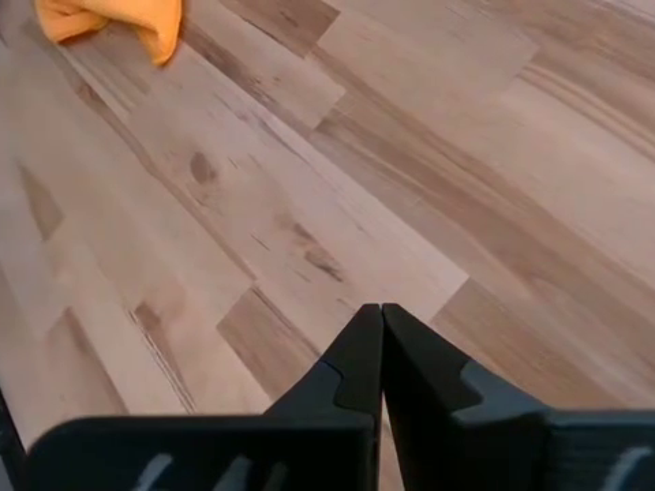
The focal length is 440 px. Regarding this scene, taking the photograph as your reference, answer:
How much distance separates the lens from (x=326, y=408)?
5.9 cm

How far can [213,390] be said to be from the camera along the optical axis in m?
0.284

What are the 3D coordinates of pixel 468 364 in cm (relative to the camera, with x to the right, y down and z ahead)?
(2.4, 2.0, 7.3)

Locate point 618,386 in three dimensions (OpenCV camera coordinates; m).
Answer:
(0.132, 0.064, 0.194)

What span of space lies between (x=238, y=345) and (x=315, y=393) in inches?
9.13

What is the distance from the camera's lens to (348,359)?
0.074 meters

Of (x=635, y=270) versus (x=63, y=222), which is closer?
(x=635, y=270)

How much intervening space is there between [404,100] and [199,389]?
8.95 inches

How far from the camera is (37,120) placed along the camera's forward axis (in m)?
0.450

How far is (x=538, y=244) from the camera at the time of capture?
0.224m

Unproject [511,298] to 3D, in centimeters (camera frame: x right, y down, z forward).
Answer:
(9.4, 2.7, 22.3)

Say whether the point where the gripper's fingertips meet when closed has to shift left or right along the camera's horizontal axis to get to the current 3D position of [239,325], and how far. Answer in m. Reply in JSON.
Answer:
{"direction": "left", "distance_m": 0.071}

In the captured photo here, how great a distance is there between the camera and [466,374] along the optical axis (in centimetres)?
6.8

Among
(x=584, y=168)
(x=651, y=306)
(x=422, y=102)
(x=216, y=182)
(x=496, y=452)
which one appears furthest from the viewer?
(x=216, y=182)

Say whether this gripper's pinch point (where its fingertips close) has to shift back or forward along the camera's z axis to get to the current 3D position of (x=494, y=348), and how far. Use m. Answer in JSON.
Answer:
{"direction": "forward", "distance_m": 0.112}

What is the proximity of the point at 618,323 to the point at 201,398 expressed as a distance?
241 millimetres

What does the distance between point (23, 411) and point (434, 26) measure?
16.37 inches

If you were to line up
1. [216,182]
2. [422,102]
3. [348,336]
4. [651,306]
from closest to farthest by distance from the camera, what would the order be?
[348,336] < [651,306] < [422,102] < [216,182]

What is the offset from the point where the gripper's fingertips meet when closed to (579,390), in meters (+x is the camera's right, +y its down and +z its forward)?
(0.103, 0.048, 0.092)

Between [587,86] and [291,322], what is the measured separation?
0.701 ft

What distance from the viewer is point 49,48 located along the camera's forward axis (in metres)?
0.476

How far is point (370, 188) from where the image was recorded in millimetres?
273

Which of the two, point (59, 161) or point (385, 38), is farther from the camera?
point (59, 161)

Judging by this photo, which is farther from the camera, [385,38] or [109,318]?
[109,318]

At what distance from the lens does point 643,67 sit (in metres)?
0.224

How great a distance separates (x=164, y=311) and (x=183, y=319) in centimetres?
1.9

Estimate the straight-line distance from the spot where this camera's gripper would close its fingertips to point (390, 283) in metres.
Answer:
0.145
